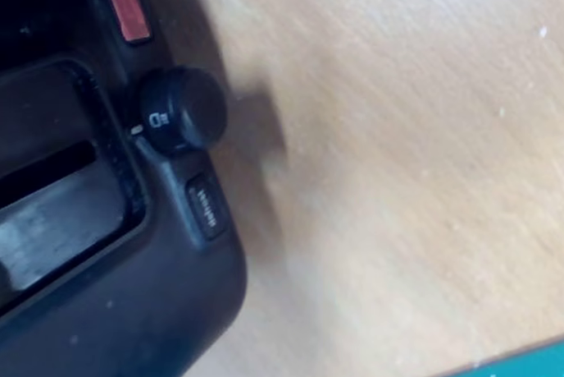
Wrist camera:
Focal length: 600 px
In reality, the round black dial at pixel 180,109 is 0.03 m wide.
Measured from the camera, the small red button at pixel 126,7 is 0.23 m away.
